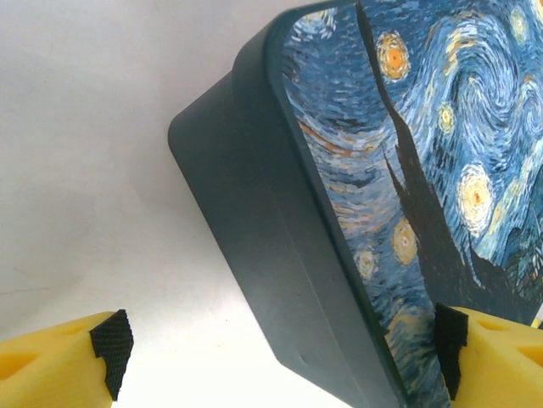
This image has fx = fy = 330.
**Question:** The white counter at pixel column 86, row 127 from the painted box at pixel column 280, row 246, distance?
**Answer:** 7.6 cm

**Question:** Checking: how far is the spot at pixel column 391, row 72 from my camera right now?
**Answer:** 8.4 cm

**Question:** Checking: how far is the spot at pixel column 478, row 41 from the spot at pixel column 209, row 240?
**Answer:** 11.8 cm

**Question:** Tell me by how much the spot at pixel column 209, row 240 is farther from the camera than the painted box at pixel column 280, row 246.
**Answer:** 4.1 cm

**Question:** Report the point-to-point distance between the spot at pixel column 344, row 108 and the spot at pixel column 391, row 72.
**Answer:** 2.1 cm

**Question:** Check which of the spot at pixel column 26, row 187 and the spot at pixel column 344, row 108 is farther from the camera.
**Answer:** the spot at pixel column 26, row 187

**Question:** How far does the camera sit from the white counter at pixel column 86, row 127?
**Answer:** 10.9 cm

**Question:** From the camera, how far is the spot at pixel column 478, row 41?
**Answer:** 10.9 cm

